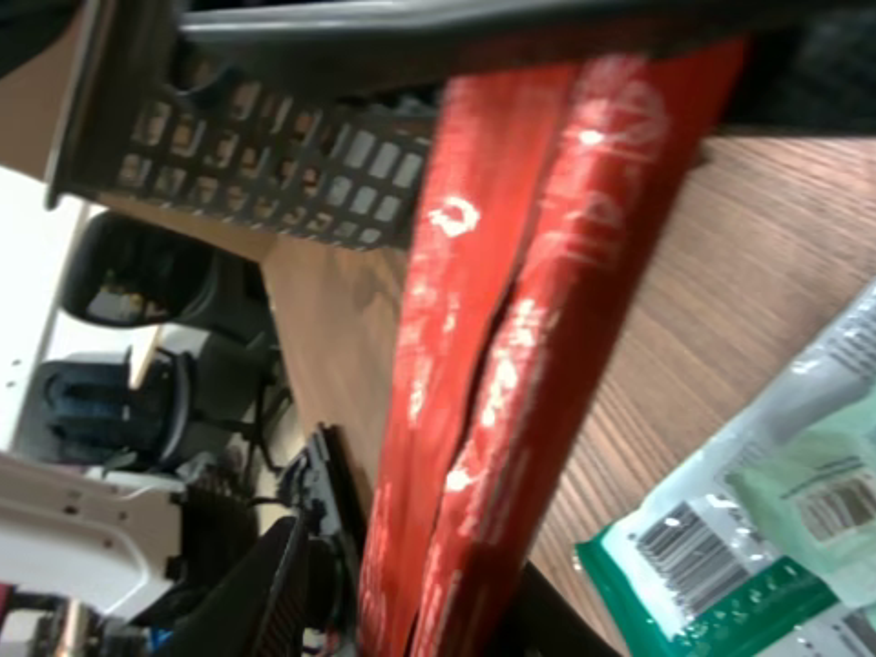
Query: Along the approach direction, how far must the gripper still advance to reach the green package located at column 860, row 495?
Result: 7.3 cm
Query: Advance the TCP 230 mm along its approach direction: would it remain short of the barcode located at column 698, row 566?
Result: no
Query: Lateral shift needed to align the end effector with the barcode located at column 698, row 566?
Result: right 12.5 cm
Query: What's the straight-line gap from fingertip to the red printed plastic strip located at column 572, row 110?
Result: 7.3 cm
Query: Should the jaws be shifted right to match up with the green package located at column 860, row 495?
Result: yes
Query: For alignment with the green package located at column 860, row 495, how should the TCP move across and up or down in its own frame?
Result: right 14.7 cm / down 5.2 cm
